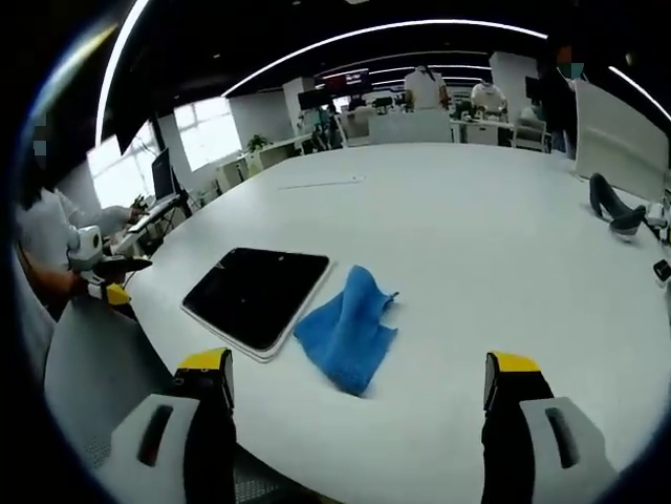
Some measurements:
- Which is the closer of the two, point [376, 185] or the crumpled blue cleaning cloth at [348, 330]? Answer in a sentence.
- The crumpled blue cleaning cloth at [348, 330] is the nearer one.
- Does the camera see point [526, 205] from a shorter distance than point [310, 134]? Answer yes or no.
- yes
- How far off is point [420, 215] from whoever took this picture? Answer in centimeters. Roughly is fine. Answer in a sentence.
- That's 37 cm.
- How far is point [497, 322] from me, looking through this camera? Answer in centimeters. Roughly is fine. Tell me briefly.
- 17 cm from the camera.
